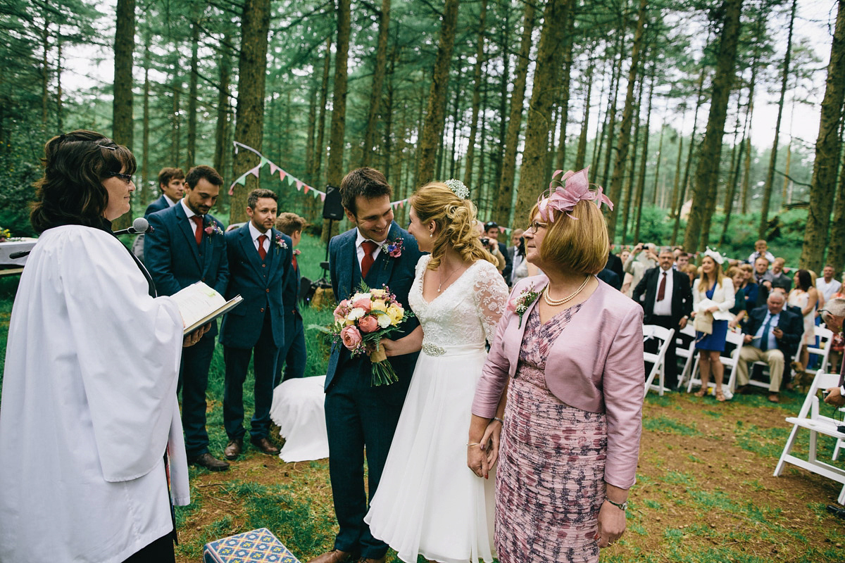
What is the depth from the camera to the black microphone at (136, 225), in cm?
226.6
